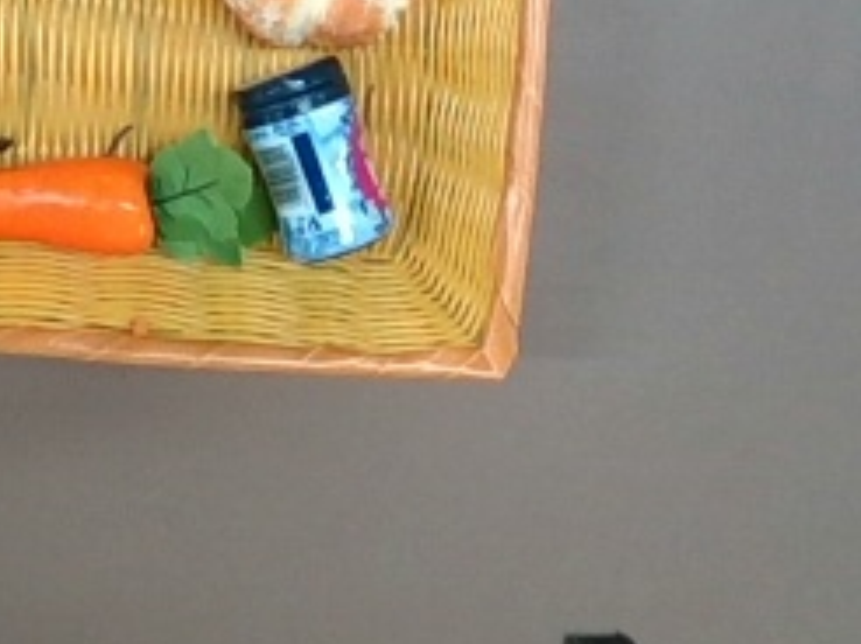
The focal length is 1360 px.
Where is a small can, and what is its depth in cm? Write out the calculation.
Position in the image: (302, 124)
Edges: (284, 74), (346, 253)
Span in the image = √((346 − 284)² + (253 − 74)²) = 189 px
True span ≈ 7.7 cm
Depth = focal length × true span / span in the image = 1360 × 7.7 / 189 = 55.4 cm
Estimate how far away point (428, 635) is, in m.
0.628
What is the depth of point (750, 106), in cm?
60.1
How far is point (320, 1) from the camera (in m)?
0.547
